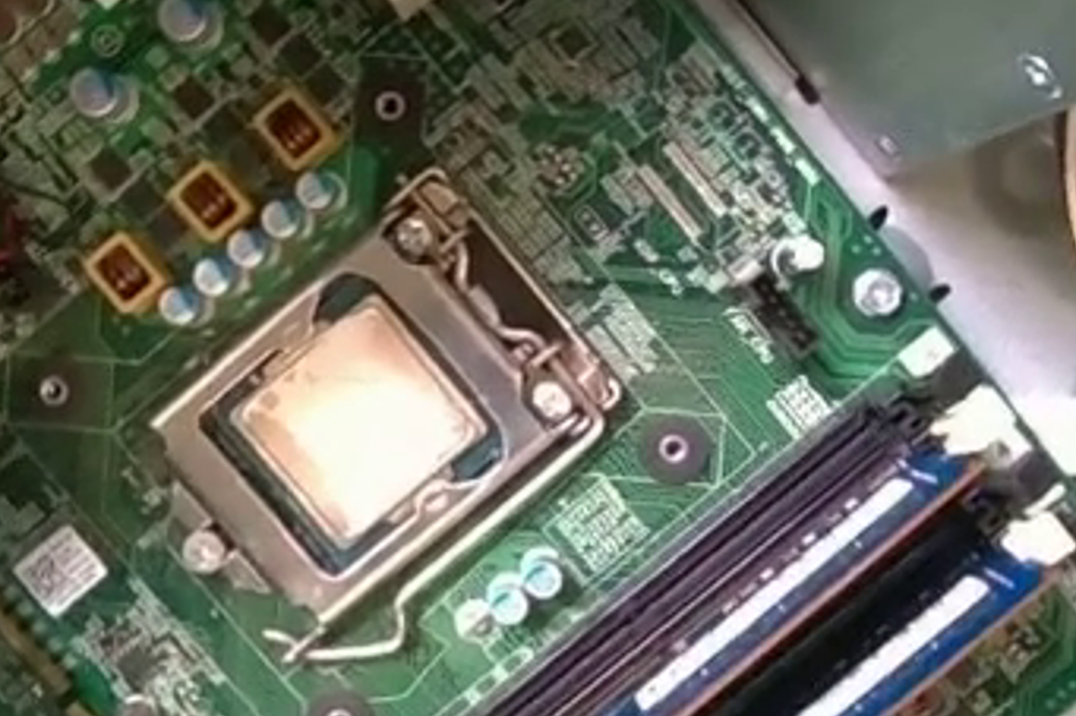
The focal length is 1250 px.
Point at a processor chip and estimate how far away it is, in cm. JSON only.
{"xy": [361, 417], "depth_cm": 20.8}
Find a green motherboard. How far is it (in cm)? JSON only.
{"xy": [424, 282], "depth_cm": 20.7}
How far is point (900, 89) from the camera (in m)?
0.183
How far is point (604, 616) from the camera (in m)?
0.209
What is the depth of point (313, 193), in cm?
20.3
